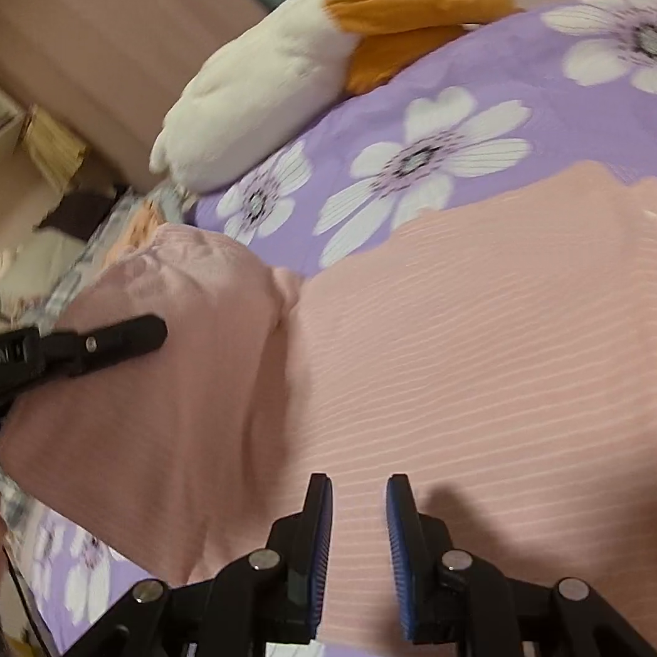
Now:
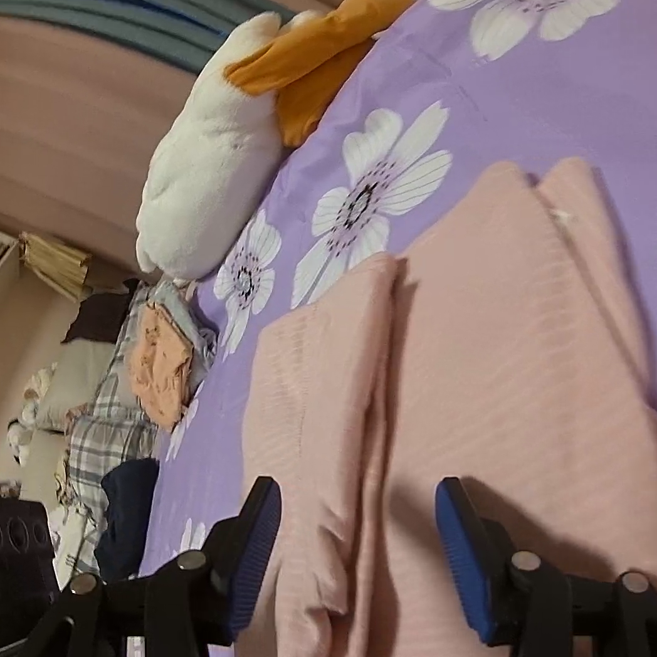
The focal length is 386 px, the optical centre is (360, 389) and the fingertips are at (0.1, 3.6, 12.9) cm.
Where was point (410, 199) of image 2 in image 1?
[481, 168]
